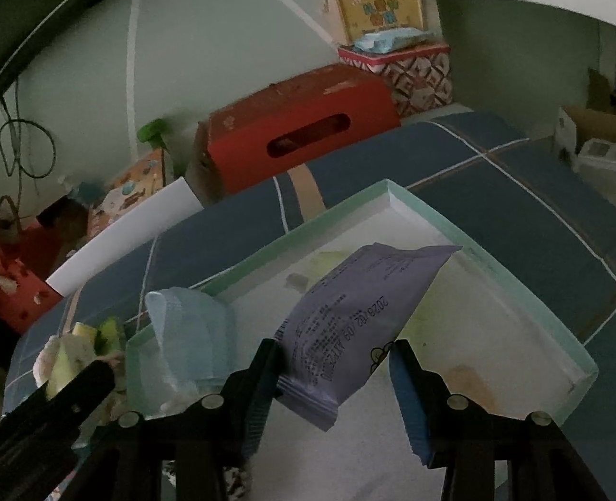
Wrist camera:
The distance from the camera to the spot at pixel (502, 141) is 28.9 cm.
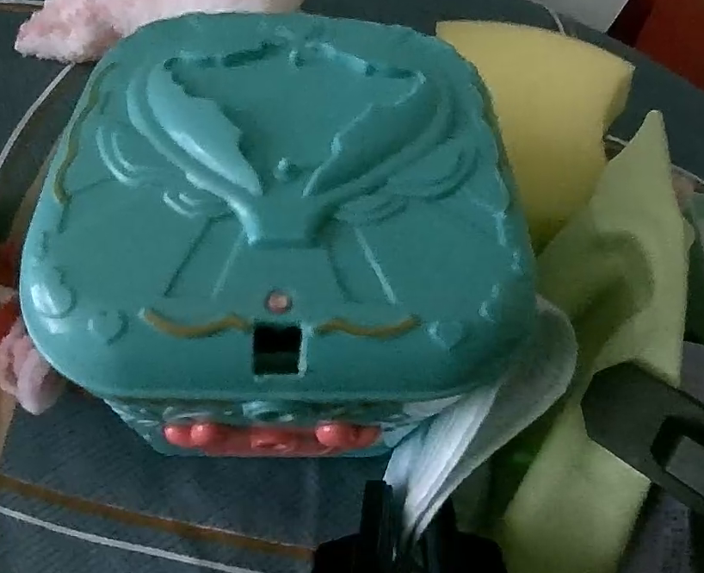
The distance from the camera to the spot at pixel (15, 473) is 11.6 cm.
